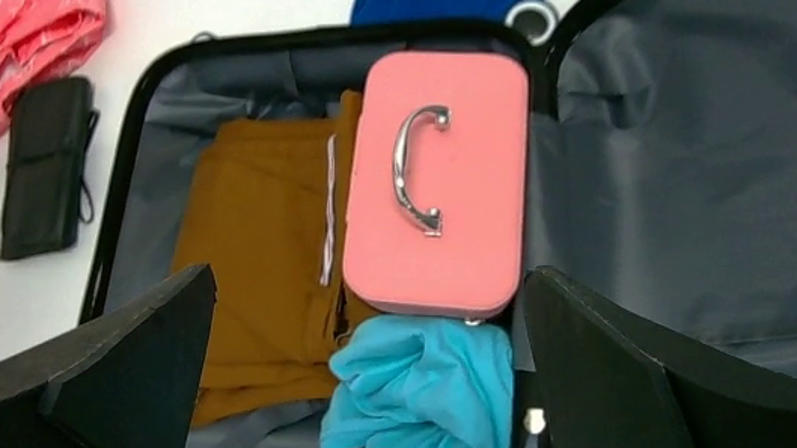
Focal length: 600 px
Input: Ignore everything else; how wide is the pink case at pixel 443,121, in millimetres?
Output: 124 mm
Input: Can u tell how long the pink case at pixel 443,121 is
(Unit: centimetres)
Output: 19.5 cm
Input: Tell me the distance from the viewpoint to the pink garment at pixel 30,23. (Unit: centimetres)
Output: 80.6 cm
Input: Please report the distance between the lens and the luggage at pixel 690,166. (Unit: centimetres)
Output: 44.6 cm
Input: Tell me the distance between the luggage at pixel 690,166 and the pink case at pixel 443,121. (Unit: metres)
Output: 0.194 m
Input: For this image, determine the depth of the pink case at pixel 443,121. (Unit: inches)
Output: 16.8 in
